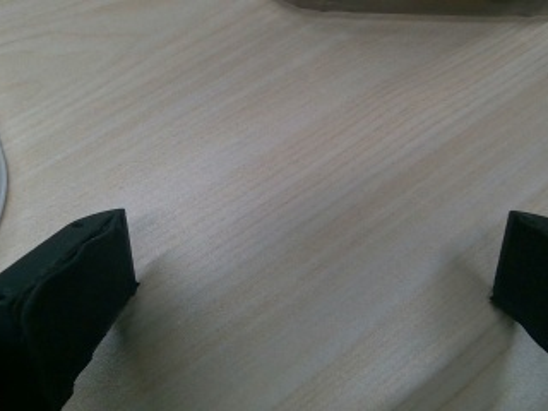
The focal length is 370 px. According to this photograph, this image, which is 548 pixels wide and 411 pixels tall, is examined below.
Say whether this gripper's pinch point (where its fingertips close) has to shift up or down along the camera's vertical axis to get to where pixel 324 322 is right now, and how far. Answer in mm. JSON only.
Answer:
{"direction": "down", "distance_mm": 23}

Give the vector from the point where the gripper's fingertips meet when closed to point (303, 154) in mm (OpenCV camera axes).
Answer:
(-2, -24, 5)

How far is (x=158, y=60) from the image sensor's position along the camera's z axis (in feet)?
0.448

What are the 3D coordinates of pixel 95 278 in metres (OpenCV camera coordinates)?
(-0.035, 0.014, 0.072)

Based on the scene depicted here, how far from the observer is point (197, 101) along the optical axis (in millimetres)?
128

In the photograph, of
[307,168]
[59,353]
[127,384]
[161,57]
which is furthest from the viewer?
[161,57]

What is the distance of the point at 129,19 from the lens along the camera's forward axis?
0.146 meters

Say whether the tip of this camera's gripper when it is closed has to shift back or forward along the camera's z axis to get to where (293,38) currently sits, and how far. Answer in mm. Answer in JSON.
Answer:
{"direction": "forward", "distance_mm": 27}

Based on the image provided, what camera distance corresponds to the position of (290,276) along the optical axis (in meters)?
0.102

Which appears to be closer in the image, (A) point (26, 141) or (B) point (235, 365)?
(B) point (235, 365)

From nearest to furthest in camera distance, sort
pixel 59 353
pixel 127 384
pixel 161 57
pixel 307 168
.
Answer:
1. pixel 59 353
2. pixel 127 384
3. pixel 307 168
4. pixel 161 57

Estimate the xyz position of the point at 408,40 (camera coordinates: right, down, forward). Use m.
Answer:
(0.051, -0.062, 0.138)

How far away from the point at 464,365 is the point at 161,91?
0.124m

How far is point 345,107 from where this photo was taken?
4.95 inches

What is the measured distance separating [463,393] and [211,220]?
0.261 feet

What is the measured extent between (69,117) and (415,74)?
0.121 metres

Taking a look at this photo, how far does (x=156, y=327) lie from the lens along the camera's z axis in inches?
3.84

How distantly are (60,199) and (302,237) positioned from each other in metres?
0.074

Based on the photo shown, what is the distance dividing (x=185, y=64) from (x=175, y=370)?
10.2 centimetres

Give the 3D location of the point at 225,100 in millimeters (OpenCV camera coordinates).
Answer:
(-17, -36, 128)

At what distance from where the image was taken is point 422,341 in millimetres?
94

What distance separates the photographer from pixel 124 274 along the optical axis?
8.3 centimetres

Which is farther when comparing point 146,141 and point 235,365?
point 146,141

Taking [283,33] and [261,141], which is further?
[283,33]

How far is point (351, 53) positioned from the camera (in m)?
0.136

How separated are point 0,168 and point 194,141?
6.1 centimetres

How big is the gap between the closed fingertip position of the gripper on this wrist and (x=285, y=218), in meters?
0.010
